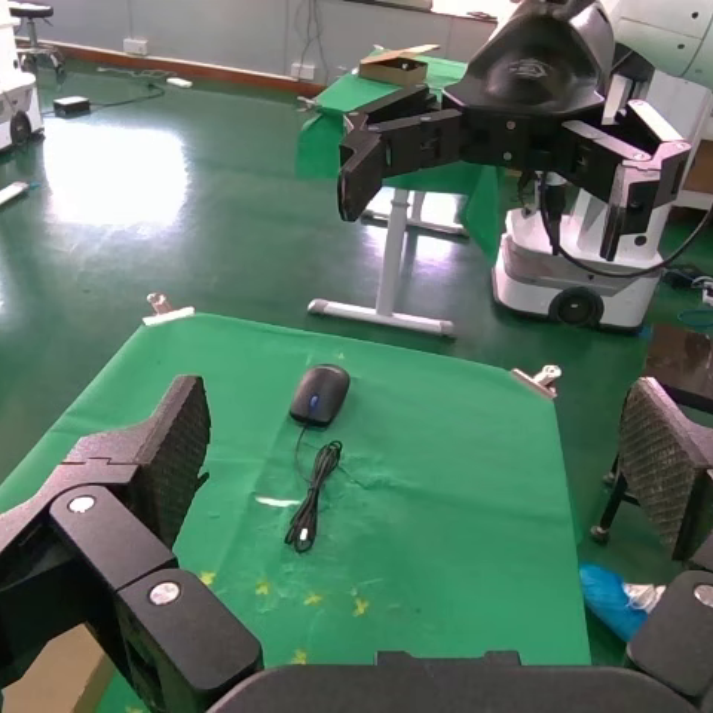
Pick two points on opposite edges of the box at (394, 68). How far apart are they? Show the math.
Actual size ≈ 22.7 cm
Endpoints: (358, 74), (426, 64)
Apparent size = sqrt((426 - 358)^2 + (74 - 64)^2) = 69 px
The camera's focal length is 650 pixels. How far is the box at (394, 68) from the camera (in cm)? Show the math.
Depth = focal length * actual size / apparent size = 650 * 22.7 / 69 = 213.8 cm
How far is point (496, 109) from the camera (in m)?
0.299
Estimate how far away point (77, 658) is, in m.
0.492
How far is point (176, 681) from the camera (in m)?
0.076
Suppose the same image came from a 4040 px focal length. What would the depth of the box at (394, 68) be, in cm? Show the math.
Depth = focal length * actual size / apparent size = 4040 * 22.7 / 69 = 1329.1 cm
